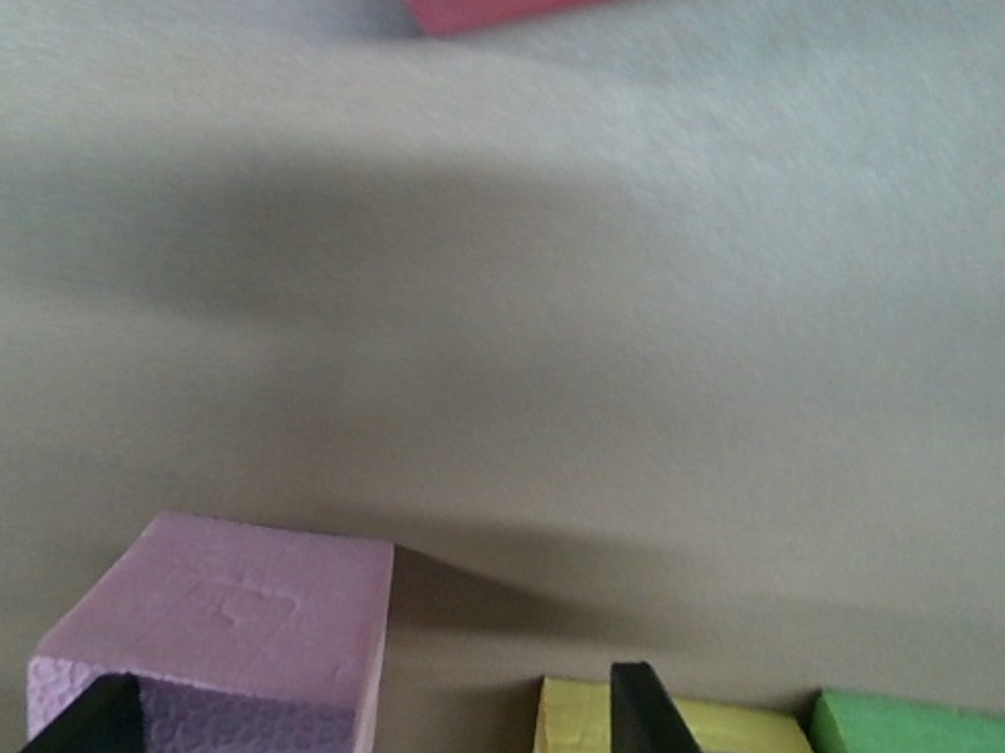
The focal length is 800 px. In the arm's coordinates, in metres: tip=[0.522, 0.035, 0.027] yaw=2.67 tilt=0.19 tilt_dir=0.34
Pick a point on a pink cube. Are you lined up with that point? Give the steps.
Pink cube: pixel (232, 678)
Going straight down, the gripper lands at: (378, 674)
Offset right in the image ≈ -0.022 m
Offset up in the image ≈ 0.014 m
Image right, in the arm's axes = (cos(yaw), sin(yaw)) = (cos(2.67), sin(2.67)) = (-0.891, 0.454)
Image up, in the arm's axes = (-sin(yaw), cos(yaw)) = (-0.454, -0.891)
Move = offset right × image right + offset up × image up = -0.022 × (-0.891, 0.454) + 0.014 × (-0.454, -0.891) = (0.013, -0.022) m
New position = tip + move = (0.522, 0.035) + (0.013, -0.022) = (0.535, 0.013) m
Length of the move = √(0.013² + (-0.022)²) = 0.026 m
Lined up (within 0.02 m)? 0.026 ≥ 0.02, so no
